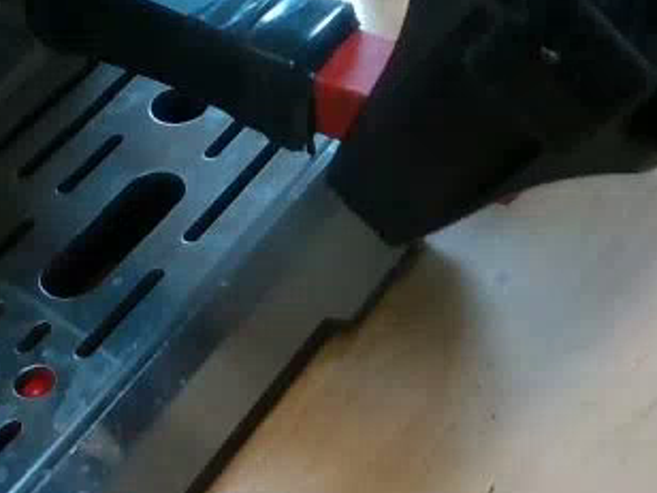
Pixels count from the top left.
what depth is the table at x=600, y=474 at
[A] 229 millimeters
[B] 143 millimeters
[C] 369 millimeters
[D] 89 millimeters
=> C
Not the pixel distance, the real one: how far is the table at x=600, y=474 from the spot at pixel x=506, y=436?
[A] 30 millimeters
[B] 14 millimeters
=> A
What's the depth to the spot at pixel x=491, y=355?
[A] 406 millimeters
[B] 3424 millimeters
[C] 826 millimeters
[D] 1682 millimeters
=> A
Camera-to-spot at pixel x=506, y=436 range?
[A] 1837 millimeters
[B] 383 millimeters
[C] 838 millimeters
=> B
Could you check which is nearer to the camera, the spot at pixel x=653, y=233 or the spot at pixel x=602, y=58?
[A] the spot at pixel x=602, y=58
[B] the spot at pixel x=653, y=233
=> A
Now find how far the spot at pixel x=190, y=216 is from the spot at pixel x=116, y=129.
[A] 17 millimeters
[B] 87 millimeters
[C] 50 millimeters
[D] 29 millimeters
=> C
How far apart, point to point, are the spot at pixel x=97, y=28 and the spot at pixel x=653, y=233?
[A] 224 millimeters
[B] 144 millimeters
=> A
